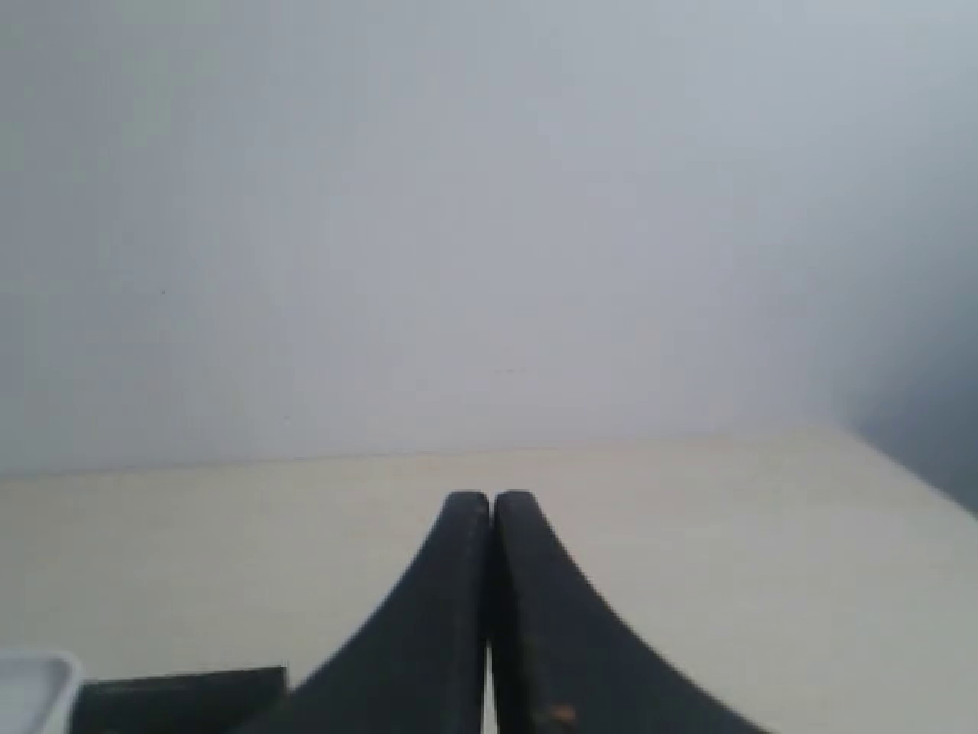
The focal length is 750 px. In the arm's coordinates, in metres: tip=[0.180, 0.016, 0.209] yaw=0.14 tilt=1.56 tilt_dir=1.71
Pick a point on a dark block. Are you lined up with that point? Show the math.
Dark block: at (176, 699)
Spot straight below the gripper: below the image
Offset right in the image ≈ -0.146 m
Offset up in the image ≈ 0.166 m
Image right, in the arm's axes = (cos(yaw), sin(yaw)) = (cos(0.14), sin(0.14)) = (0.990, 0.140)
Image up, in the arm's axes = (-sin(yaw), cos(yaw)) = (-0.140, 0.990)
Move = offset right * image right + offset up * image up = -0.146 * (0.990, 0.140) + 0.166 * (-0.140, 0.990) = (-0.168, 0.144) m
Goal = tip + move = (0.180, 0.016) + (-0.168, 0.144) = (0.012, 0.160) m
Length of the move = sqrt((-0.168)^2 + 0.144^2) = 0.221 m
Lined up (within 0.02 m)? 0.221 >= 0.02, so no
